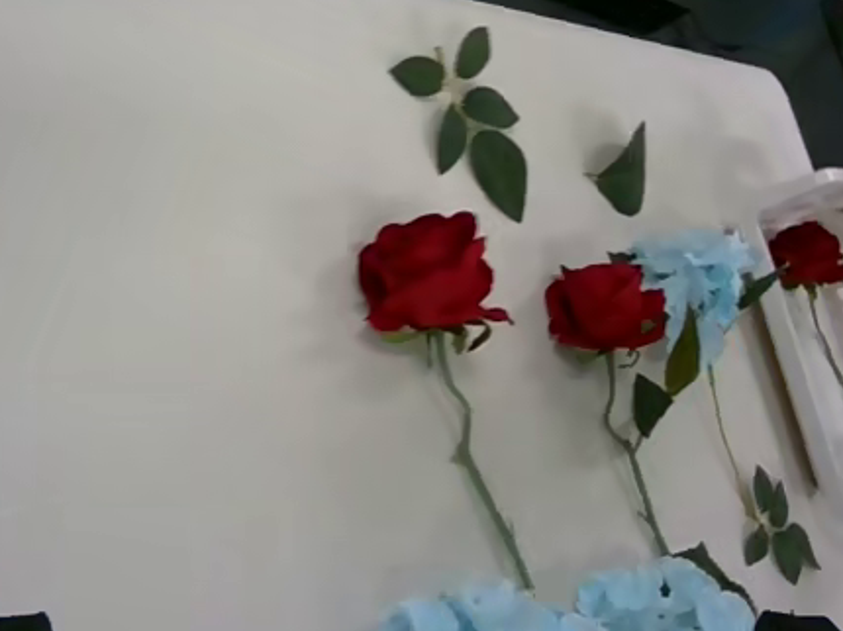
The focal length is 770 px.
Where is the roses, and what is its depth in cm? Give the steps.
Location: (428, 275)
Opposite edges: (359, 285), (488, 265)
Size in the image = √((488 − 359)² + (285 − 265)²) = 131 px
Actual size ≈ 7.8 cm
Distance = focal length × actual size ÷ size in the image = 770 × 7.8 ÷ 131 = 45.8 cm
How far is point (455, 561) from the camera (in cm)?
45.3
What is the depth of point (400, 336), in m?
0.467
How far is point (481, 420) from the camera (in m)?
0.502
